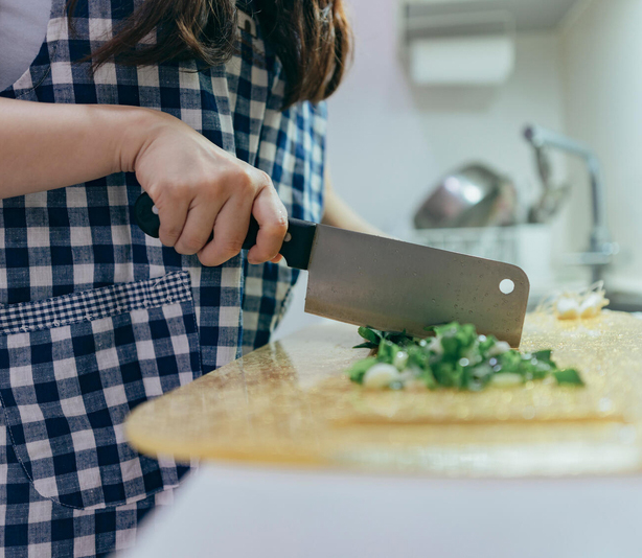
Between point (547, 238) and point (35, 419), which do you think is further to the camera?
point (547, 238)

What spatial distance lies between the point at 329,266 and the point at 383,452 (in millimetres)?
308

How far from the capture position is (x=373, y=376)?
1.40 feet

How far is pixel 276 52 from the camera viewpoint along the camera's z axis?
2.19ft

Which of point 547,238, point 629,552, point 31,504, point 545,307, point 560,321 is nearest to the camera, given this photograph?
point 629,552

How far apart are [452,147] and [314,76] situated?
1.35 meters

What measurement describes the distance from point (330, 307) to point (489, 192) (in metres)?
1.18

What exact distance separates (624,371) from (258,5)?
22.7 inches

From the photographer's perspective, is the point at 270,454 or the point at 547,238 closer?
the point at 270,454

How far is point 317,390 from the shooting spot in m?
0.44

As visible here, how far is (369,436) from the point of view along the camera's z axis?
341 mm

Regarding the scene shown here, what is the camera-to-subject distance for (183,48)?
0.52 meters

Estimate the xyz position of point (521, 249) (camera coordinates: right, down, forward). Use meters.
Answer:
(0.60, -0.09, 1.61)

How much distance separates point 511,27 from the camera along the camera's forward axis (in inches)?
68.3

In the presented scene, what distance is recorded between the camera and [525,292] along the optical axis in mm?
548

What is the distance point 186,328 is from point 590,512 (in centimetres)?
39

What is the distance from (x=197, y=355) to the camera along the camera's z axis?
551mm

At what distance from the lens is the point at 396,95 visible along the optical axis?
6.20 feet

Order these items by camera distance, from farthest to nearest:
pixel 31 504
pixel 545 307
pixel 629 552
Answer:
pixel 545 307 > pixel 31 504 > pixel 629 552

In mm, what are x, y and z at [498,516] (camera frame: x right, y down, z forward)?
(94, 127, 286)

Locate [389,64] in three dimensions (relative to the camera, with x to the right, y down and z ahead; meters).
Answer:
(0.24, -0.75, 1.87)

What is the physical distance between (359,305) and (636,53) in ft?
4.22

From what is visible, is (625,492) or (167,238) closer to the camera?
(625,492)
